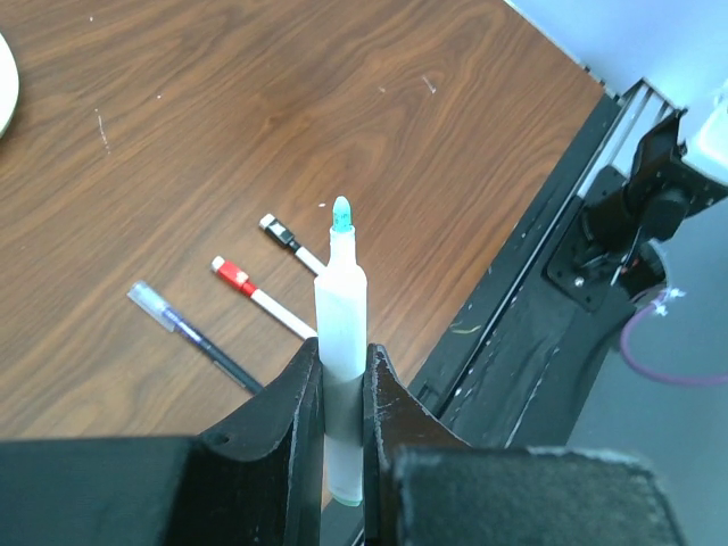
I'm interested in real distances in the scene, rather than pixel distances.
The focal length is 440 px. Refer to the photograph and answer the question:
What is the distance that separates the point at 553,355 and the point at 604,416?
0.08 metres

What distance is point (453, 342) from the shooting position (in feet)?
1.34

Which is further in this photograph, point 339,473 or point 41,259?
point 41,259

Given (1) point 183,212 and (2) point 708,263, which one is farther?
(2) point 708,263

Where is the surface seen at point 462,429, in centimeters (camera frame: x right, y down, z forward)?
(7.8, 13.0, 37.7)

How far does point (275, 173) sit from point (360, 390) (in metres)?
0.32

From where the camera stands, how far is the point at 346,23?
0.50 metres

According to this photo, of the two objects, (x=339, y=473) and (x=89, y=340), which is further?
(x=89, y=340)

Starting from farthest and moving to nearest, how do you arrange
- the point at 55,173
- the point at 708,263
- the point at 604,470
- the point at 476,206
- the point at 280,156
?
the point at 708,263
the point at 476,206
the point at 280,156
the point at 55,173
the point at 604,470

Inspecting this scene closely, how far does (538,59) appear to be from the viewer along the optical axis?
590 mm

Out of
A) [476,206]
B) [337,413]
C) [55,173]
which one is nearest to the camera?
[337,413]

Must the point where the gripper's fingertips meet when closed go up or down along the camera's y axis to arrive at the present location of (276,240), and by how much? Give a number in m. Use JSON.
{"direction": "up", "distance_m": 0.055}

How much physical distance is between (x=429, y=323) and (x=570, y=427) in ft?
0.53

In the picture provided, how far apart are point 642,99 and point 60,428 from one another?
0.77 meters

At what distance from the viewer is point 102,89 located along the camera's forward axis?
0.38 meters

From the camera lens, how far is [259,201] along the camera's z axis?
392 mm

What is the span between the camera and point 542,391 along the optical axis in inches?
16.11

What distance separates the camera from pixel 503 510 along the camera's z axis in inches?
1.25

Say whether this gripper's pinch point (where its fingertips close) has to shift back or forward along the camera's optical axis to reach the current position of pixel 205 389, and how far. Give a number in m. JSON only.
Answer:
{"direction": "forward", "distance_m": 0.179}

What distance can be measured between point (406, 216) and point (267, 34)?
0.24 meters

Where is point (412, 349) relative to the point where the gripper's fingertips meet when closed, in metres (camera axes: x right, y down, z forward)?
(0.044, 0.040, 0.242)

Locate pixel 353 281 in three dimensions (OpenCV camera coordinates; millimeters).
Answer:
(-4, 1, 104)

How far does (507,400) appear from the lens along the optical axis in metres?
0.40

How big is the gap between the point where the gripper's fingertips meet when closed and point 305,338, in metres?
0.22

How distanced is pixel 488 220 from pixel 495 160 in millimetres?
79

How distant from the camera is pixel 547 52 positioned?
600 millimetres

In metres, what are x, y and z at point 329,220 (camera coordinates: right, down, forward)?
(-0.038, -0.052, 0.408)
